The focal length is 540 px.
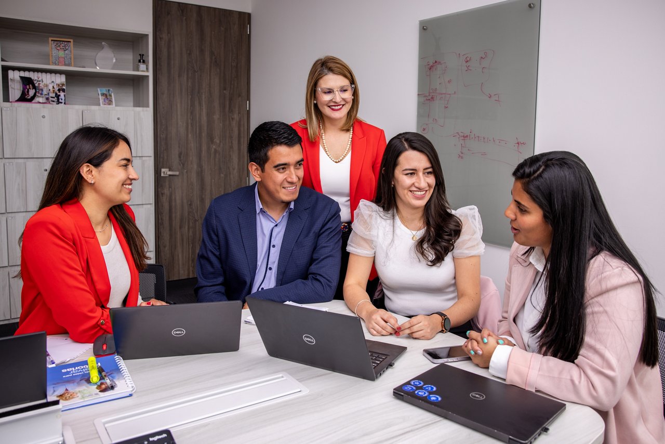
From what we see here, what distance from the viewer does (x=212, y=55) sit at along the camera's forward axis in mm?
5594

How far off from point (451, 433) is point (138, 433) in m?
0.71

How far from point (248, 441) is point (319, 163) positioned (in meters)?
1.89

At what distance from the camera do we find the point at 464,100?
348 centimetres

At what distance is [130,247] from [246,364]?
971mm

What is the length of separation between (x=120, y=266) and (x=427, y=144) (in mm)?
1379

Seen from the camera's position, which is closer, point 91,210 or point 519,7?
point 91,210

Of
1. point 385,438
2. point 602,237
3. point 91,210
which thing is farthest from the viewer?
point 91,210

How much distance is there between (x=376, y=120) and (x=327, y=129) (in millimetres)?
1298

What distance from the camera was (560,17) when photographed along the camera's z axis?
290cm

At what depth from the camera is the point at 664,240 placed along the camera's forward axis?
8.30 ft

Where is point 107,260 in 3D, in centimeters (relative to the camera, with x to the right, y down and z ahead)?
(-90, 16, 218)

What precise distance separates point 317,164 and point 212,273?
843mm

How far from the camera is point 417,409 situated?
1.36m

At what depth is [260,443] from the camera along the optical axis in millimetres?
1206

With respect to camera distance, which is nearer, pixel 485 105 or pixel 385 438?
pixel 385 438

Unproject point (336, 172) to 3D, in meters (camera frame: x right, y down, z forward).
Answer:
(0.02, -0.27, 2.93)

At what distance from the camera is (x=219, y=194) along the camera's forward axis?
584 centimetres

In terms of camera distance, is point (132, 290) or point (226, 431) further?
point (132, 290)

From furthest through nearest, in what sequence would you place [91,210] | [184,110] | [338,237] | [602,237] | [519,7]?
1. [184,110]
2. [519,7]
3. [338,237]
4. [91,210]
5. [602,237]

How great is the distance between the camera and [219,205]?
8.23 ft

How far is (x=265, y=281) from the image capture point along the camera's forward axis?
251 centimetres

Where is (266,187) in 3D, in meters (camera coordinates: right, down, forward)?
(-0.30, -0.16, 2.51)
